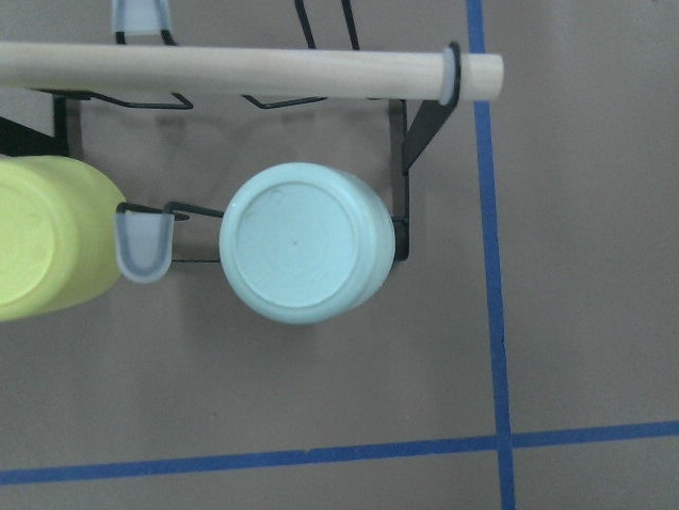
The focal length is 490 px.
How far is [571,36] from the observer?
325 mm

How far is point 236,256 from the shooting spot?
18.2cm

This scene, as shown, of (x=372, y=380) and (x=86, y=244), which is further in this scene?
(x=372, y=380)

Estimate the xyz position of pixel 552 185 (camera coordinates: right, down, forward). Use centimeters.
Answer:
(14.1, -4.6, 32.9)

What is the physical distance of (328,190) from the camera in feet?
0.589

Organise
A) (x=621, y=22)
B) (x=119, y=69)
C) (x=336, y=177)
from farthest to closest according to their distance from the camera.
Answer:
(x=621, y=22) → (x=336, y=177) → (x=119, y=69)

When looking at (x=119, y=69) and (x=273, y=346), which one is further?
(x=273, y=346)

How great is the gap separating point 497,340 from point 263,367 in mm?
159

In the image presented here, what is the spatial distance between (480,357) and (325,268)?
0.193 meters

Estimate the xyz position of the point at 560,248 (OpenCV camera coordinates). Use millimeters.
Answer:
(147, -5, 330)

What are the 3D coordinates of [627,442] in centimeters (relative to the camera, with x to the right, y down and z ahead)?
(19.5, 12.7, 33.4)

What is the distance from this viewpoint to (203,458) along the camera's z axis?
13.33 inches

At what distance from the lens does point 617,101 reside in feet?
1.070

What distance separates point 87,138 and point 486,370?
1.017 feet

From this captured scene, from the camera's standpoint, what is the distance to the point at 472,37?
326mm

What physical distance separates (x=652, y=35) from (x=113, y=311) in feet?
1.325

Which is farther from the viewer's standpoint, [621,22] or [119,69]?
[621,22]

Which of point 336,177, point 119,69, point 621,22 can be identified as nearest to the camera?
point 119,69

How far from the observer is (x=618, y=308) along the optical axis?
33.1cm

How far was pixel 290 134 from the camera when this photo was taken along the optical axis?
1.080 ft

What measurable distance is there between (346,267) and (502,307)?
18.8 cm

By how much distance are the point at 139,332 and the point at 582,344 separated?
0.300 metres

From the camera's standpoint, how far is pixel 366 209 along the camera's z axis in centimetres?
18.2
